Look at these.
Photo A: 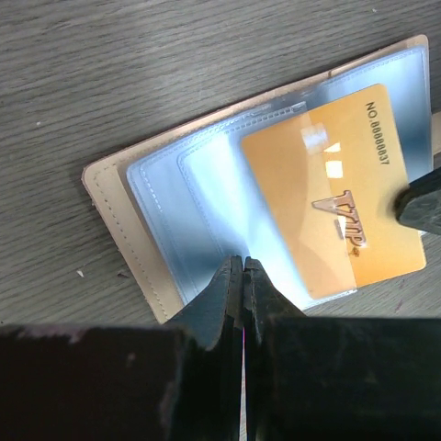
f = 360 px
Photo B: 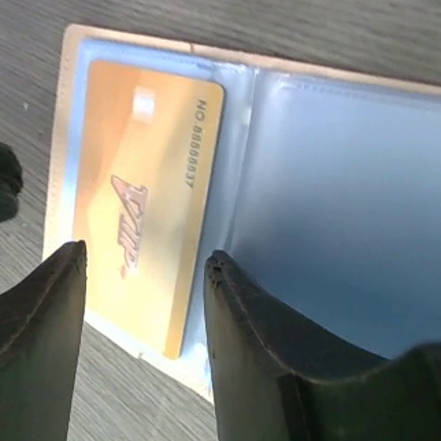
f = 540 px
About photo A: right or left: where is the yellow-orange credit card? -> right
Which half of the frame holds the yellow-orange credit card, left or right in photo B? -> left
